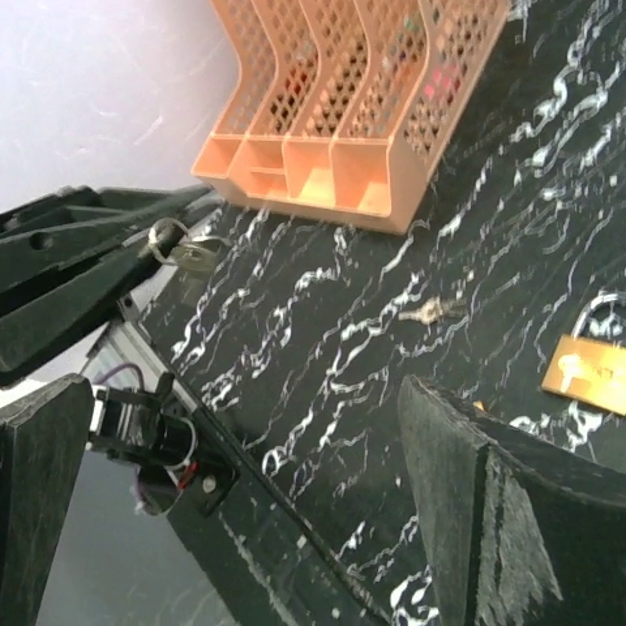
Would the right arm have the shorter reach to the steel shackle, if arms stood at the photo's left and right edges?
yes
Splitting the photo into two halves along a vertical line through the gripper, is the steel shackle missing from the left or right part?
left
